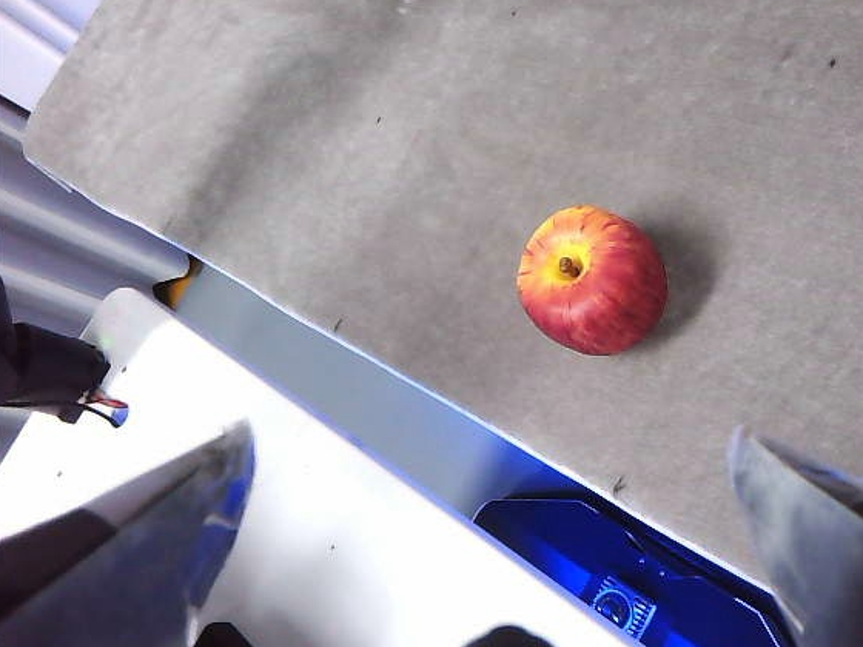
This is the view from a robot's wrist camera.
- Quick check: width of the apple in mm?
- 72 mm.
